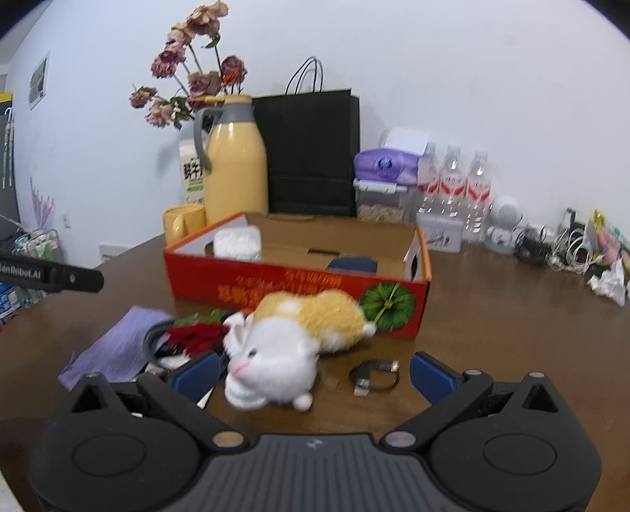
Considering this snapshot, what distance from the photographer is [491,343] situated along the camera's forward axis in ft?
0.941

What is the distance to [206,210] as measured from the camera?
1.877ft

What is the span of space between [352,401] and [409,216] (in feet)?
1.534

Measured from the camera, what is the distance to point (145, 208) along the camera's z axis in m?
0.951

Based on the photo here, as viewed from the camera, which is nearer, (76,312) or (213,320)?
(213,320)

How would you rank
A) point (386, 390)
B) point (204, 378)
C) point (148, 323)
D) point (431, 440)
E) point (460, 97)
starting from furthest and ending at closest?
point (460, 97) > point (148, 323) > point (386, 390) > point (204, 378) > point (431, 440)

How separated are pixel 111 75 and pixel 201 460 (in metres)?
1.398

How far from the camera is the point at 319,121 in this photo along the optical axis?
555 millimetres

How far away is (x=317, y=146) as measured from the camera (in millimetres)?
582

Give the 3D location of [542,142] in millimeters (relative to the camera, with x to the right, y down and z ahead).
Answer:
(551, -344, 488)

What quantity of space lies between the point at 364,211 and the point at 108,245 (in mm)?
1191

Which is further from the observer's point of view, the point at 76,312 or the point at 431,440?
the point at 76,312

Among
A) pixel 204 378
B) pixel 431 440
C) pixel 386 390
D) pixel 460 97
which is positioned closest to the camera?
pixel 431 440

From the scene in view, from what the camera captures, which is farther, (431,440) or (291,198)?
(291,198)

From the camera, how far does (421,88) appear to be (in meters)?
0.541

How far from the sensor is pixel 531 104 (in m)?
0.457

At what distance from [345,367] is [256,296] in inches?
5.16

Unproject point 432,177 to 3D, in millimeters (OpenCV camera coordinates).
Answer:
(261, -239, 585)

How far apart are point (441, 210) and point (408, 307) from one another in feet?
1.402

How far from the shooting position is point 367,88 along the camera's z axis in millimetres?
580

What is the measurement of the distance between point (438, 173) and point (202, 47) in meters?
0.785

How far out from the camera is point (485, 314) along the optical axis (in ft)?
1.126

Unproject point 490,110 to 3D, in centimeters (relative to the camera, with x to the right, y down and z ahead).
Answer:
(41.0, -40.7, 50.7)
